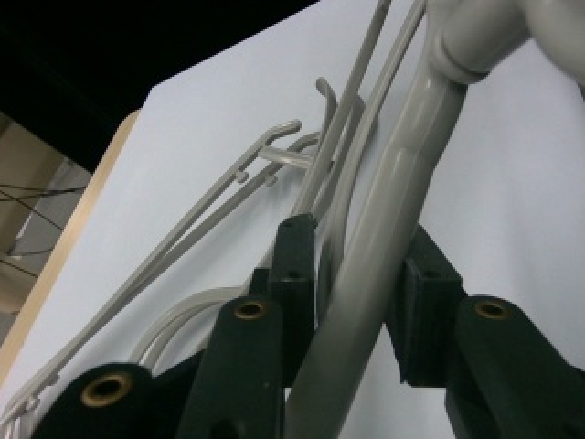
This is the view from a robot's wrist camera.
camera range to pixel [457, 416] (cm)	6.7
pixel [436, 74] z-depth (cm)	7.5
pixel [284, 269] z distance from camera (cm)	8.1
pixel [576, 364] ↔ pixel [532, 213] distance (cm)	7.8
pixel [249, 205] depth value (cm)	33.4
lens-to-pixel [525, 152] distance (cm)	22.2
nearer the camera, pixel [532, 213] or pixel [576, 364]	pixel [576, 364]
